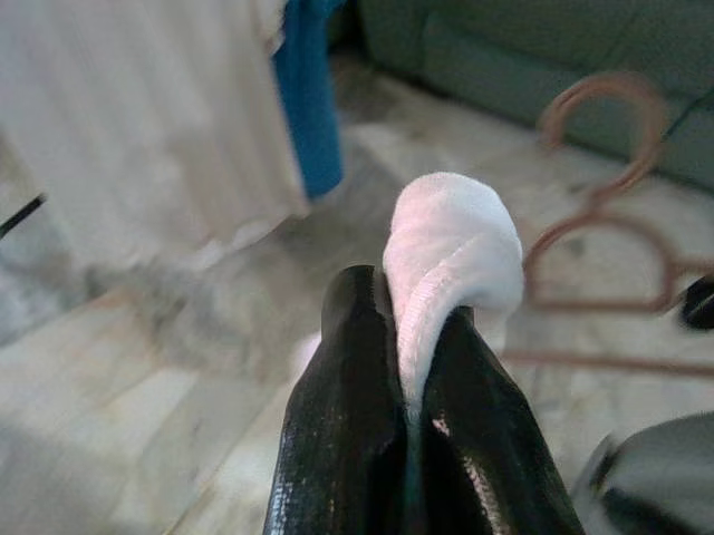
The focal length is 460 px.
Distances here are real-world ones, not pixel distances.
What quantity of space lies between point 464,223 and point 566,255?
2.937ft

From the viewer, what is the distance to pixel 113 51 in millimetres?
564

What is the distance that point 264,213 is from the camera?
2.778 feet

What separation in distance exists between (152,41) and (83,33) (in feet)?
0.25

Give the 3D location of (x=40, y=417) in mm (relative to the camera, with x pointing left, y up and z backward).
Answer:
(549, -259, -762)

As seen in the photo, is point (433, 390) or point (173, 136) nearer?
point (433, 390)

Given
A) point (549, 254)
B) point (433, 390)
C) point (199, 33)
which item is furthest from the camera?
point (549, 254)

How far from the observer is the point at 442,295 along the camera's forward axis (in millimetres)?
68

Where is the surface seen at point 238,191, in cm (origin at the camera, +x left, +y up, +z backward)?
(21.6, 13.4, -79.2)

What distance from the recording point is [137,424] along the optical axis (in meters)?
0.75

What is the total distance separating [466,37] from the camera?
921 millimetres

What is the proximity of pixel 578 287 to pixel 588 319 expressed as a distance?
0.213ft

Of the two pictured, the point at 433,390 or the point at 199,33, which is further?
the point at 199,33

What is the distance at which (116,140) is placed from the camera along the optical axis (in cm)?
64.6

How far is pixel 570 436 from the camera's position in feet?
2.45

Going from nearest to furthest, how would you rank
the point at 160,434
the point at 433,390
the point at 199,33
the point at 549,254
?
1. the point at 433,390
2. the point at 199,33
3. the point at 160,434
4. the point at 549,254

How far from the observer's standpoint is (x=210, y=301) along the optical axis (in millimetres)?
847

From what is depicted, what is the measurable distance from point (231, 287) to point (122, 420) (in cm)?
29.2

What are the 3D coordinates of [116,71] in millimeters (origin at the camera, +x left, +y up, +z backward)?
(320, 256, -583)

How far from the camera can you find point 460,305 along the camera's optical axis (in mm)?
71

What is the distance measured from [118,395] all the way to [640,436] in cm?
77.3

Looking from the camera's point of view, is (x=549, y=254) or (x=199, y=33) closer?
(x=199, y=33)

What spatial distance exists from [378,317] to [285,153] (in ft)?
2.45
